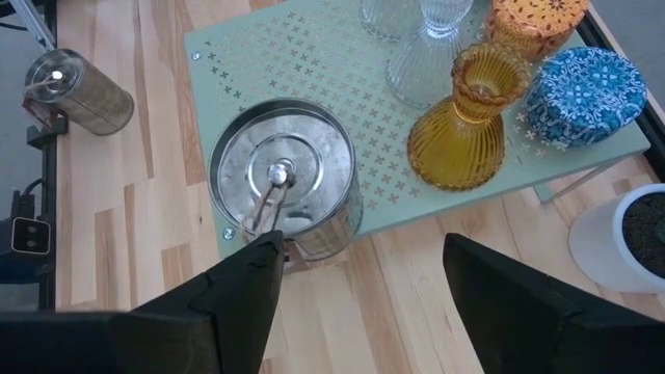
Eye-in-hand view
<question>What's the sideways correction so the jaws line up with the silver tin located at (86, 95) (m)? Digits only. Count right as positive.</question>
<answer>-0.310</answer>
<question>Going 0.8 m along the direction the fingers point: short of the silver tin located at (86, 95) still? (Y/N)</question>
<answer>N</answer>
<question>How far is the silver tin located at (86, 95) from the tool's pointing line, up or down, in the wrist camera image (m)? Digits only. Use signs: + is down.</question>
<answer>-0.019</answer>
